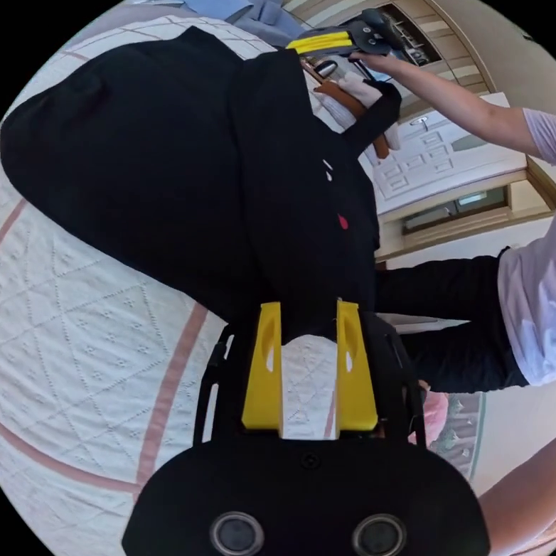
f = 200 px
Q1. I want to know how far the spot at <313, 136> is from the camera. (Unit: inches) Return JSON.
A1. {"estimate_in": 13.1}

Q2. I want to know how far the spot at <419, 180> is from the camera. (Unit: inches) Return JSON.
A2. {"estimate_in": 68.0}

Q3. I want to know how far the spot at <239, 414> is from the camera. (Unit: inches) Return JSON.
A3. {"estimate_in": 2.4}

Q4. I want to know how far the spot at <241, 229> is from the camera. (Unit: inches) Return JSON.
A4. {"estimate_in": 7.0}

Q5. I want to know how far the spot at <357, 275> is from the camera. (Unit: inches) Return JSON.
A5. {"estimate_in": 11.8}

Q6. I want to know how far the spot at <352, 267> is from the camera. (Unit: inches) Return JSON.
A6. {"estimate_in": 11.5}

